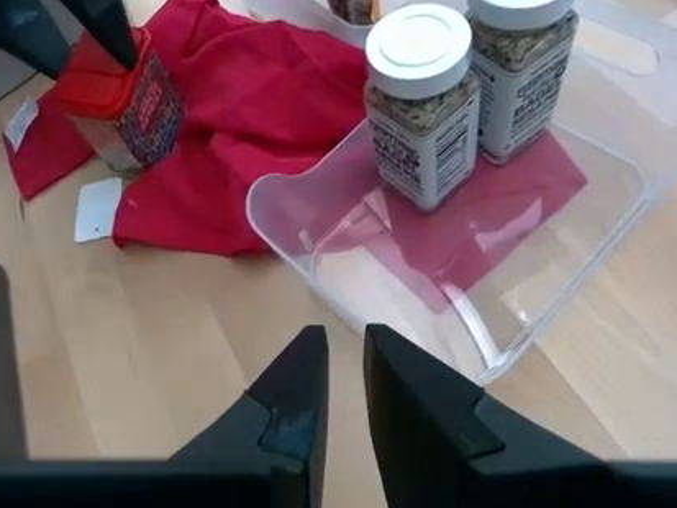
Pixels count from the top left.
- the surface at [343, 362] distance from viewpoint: 29.4 centimeters
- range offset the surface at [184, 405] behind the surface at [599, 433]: 4.2 centimeters
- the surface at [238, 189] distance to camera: 32.9 centimeters
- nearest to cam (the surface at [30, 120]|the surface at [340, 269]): the surface at [340, 269]
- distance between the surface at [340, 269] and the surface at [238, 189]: 8.1 centimeters
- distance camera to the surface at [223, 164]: 34.0 centimeters
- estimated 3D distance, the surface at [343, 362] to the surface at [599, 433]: 12.7 centimeters
